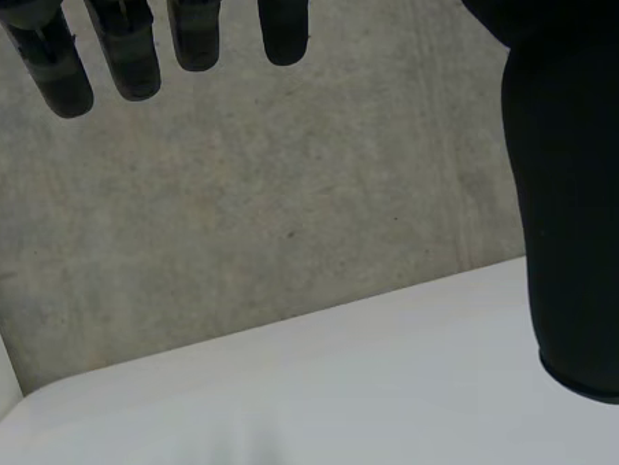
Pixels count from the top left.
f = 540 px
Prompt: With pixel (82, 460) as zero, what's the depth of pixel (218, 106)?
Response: roughly 19 centimeters

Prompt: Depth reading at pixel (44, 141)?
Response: roughly 61 centimeters

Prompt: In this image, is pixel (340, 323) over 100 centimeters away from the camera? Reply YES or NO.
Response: NO

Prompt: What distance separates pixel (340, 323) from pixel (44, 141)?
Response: roughly 39 centimeters

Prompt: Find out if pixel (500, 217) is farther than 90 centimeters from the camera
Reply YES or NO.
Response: NO

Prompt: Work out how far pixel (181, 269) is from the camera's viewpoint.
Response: roughly 64 centimeters

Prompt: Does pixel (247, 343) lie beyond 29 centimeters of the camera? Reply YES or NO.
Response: YES

